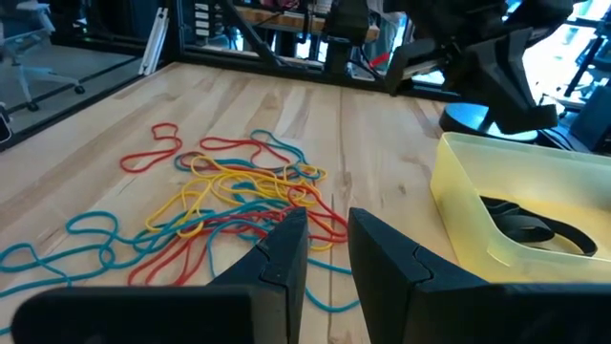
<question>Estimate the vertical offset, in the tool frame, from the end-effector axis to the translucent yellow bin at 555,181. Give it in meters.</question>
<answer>Go 0.091 m down.</answer>
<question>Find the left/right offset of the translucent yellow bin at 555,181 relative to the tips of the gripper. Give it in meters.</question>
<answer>Looks like 0.300 m right.</answer>
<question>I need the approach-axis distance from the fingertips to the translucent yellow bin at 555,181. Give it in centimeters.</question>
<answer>25.8 cm along the approach axis.</answer>
